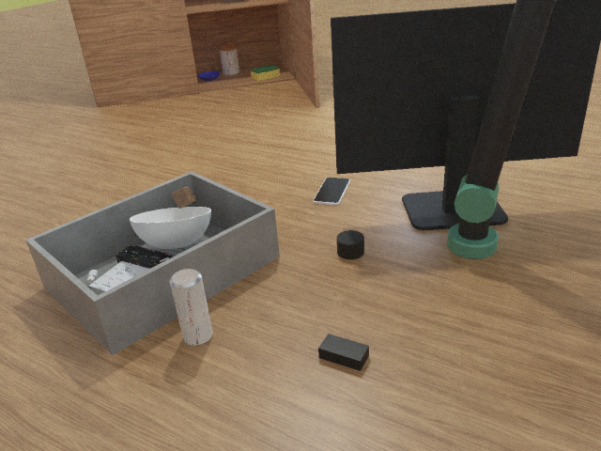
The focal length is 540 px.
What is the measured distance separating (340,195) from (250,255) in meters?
0.368

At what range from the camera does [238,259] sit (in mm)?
1097

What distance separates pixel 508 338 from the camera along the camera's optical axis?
3.023 feet

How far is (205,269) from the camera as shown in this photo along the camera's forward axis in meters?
1.043

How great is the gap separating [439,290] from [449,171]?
1.016ft

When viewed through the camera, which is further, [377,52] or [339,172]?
[339,172]

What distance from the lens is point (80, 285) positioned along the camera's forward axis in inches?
36.86

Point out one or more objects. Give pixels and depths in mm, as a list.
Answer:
- monitor (442,92): 1156 mm
- cylinder (350,244): 1137 mm
- block (344,351): 890 mm
- bowl (173,229): 1095 mm

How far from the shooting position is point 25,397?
0.883 meters

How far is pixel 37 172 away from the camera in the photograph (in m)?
1.685

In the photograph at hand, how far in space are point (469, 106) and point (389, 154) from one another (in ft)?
0.643

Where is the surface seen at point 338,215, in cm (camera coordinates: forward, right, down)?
(132.2, 9.2, -2.4)

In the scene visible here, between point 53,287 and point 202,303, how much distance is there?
0.354 m

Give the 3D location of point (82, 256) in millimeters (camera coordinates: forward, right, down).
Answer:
(1172, -470, 68)

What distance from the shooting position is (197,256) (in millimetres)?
1019

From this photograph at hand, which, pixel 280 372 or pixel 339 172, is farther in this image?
pixel 339 172

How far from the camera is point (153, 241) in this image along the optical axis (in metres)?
1.116

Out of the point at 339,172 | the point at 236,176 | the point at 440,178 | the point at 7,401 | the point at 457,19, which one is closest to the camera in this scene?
the point at 7,401
